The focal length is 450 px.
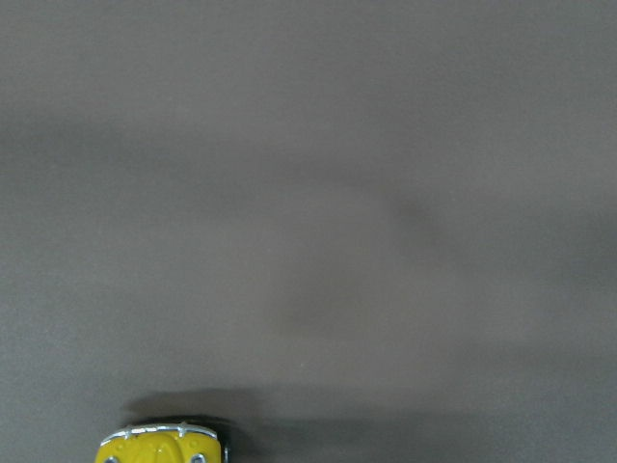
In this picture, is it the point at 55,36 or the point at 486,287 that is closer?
the point at 55,36

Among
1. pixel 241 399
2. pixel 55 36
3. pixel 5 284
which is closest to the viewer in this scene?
pixel 55 36

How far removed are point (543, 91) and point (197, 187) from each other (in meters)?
0.10

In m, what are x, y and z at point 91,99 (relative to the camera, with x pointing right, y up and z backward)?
(-0.059, 0.036, -0.121)

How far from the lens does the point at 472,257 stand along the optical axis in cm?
15.2

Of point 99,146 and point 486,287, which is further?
point 486,287

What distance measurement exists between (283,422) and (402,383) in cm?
5.1

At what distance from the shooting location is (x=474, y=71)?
0.407ft

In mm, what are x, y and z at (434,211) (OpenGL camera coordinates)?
(40, 7, -144)

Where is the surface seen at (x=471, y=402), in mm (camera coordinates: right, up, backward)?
(68, -70, -186)

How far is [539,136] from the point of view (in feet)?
0.44

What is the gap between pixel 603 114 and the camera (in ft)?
0.43

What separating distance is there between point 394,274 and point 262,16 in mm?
90

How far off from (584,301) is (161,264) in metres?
0.15

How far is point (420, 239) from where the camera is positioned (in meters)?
0.15

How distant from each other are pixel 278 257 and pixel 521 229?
81mm

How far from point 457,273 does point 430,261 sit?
0.01 metres

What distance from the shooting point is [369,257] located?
15.0 centimetres

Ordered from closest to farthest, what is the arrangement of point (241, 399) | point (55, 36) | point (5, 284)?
1. point (55, 36)
2. point (5, 284)
3. point (241, 399)

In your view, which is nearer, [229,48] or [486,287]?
[229,48]

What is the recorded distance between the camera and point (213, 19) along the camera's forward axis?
11.4 centimetres

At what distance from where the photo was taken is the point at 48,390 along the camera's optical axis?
168 millimetres

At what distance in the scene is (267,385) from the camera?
0.17 meters
